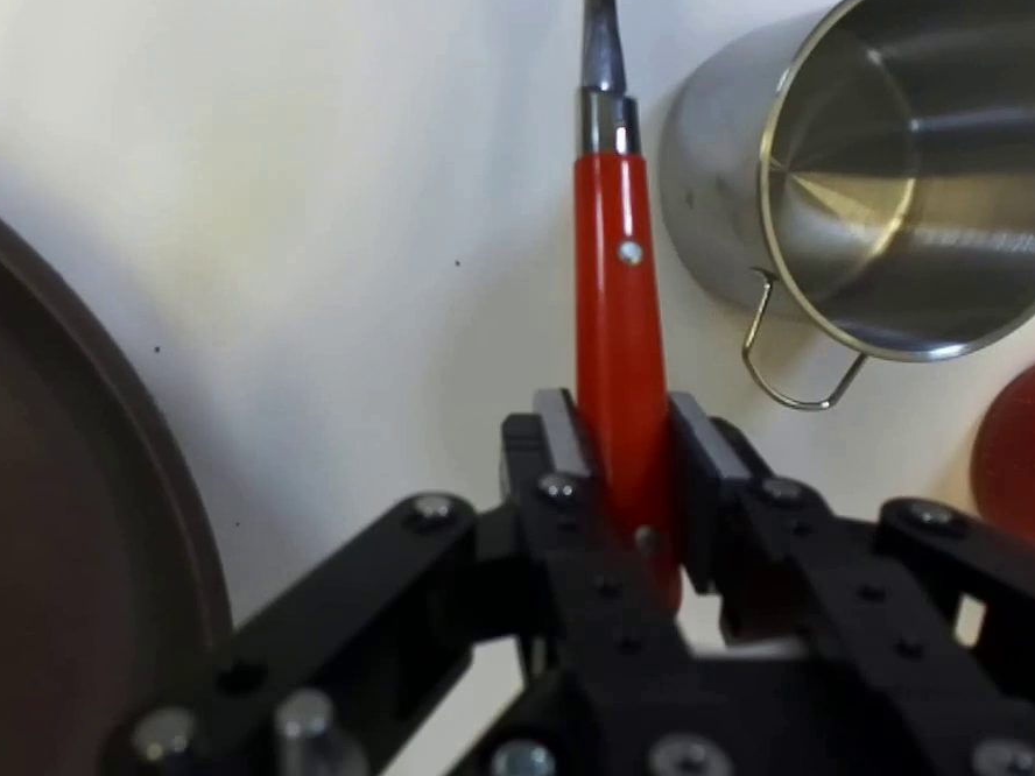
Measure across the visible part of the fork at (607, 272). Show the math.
Physical size ~ 1.6 cm
Endpoints: (574, 275), (656, 269)
Size in pixels = sqrt((656 - 574)**2 + (275 - 269)**2) = 82 px
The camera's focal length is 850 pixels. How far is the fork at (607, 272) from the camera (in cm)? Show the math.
Depth = focal length * physical size / size in pixels = 850 * 1.6 / 82 = 16.6 cm
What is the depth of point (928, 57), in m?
0.244
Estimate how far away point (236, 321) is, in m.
0.250
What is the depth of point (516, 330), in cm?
26.4
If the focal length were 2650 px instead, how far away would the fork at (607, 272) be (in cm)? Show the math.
Depth = focal length * physical size / size in pixels = 2650 * 1.6 / 82 = 51.7 cm
